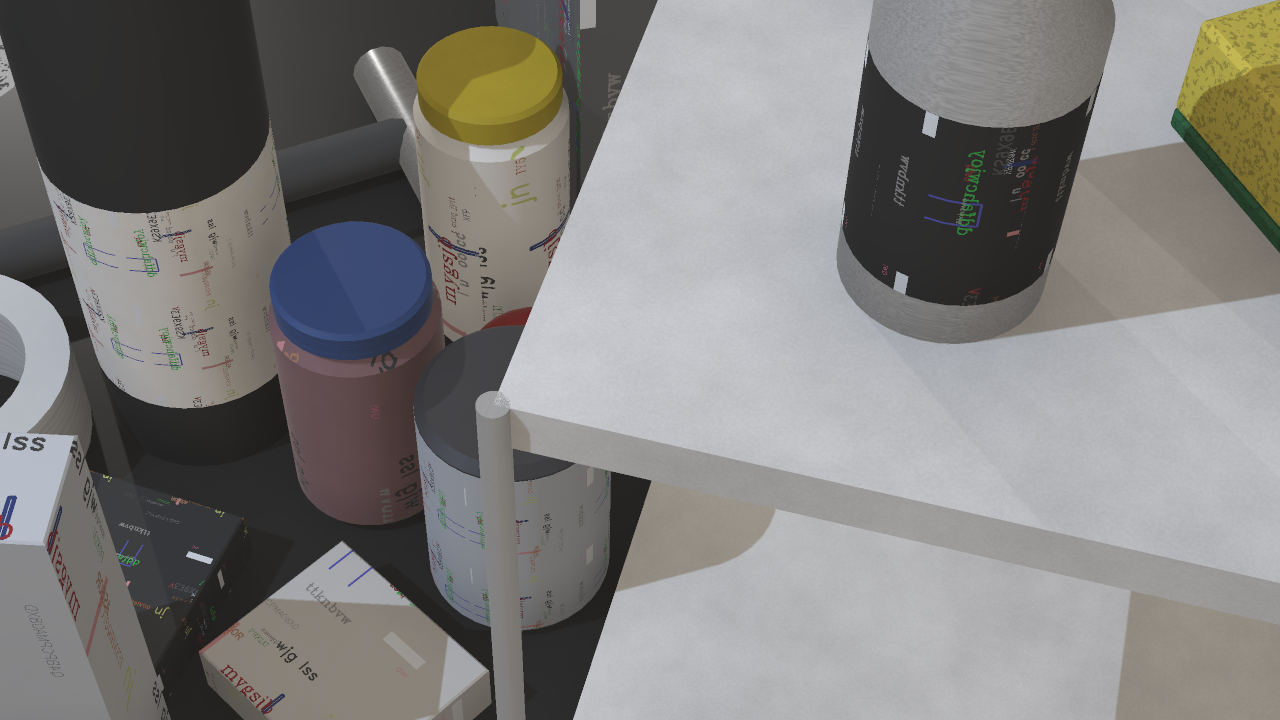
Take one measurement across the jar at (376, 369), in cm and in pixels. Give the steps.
Physical size ≈ 6.0 cm
Edge pixels: (281, 388), (430, 360)
Apparent size = √((430 - 281)² + (388 - 360)²) = 152 px
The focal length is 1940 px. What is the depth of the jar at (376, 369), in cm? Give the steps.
Distance from the camera = focal length × physical size / apparent size = 1940 × 6.0 / 152 = 76.6 cm
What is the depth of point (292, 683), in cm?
73.4
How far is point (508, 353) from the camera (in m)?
0.732
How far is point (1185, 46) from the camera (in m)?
0.580
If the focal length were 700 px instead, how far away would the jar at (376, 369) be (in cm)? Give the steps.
Distance from the camera = focal length × physical size / apparent size = 700 × 6.0 / 152 = 27.6 cm
